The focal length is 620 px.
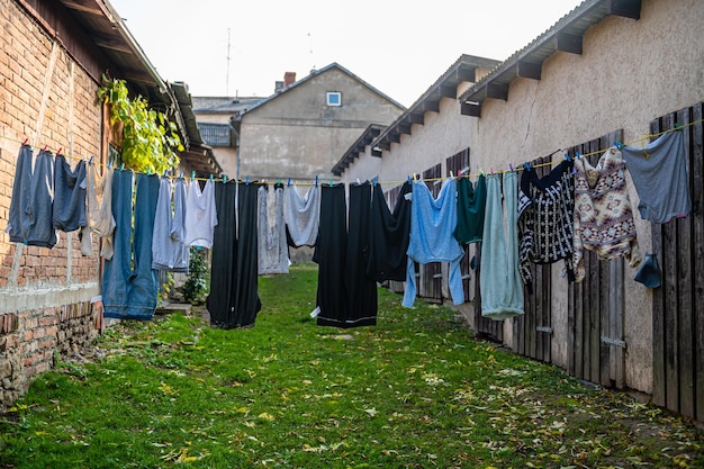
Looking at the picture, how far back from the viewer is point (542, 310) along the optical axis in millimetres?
7754

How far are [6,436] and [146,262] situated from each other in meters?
1.71

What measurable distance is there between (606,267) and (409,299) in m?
2.17

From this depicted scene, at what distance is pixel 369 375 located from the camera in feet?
24.7

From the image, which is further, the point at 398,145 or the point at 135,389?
the point at 398,145

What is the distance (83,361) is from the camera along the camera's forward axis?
6.90m

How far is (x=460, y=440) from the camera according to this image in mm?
5410

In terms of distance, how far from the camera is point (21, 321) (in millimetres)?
5781

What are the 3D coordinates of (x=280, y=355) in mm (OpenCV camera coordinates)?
(-978, 1664, 8523)

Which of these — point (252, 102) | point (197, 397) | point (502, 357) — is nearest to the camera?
point (197, 397)

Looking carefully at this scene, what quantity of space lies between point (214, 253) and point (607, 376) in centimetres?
409

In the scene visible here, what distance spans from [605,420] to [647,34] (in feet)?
11.5

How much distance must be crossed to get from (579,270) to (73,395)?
4.77 metres

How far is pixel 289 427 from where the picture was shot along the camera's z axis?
227 inches

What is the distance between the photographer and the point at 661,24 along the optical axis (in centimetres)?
550

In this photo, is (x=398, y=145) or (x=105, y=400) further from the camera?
(x=398, y=145)

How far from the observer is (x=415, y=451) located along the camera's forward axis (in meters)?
5.18

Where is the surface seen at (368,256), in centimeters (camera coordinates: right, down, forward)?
(15, 21, 581)

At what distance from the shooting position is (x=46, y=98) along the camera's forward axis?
20.7 ft

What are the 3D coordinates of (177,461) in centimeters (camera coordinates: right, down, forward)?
(-136, 177, 484)

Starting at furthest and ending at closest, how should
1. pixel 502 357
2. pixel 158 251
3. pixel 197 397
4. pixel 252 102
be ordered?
pixel 252 102
pixel 502 357
pixel 197 397
pixel 158 251

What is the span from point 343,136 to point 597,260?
66.7 feet
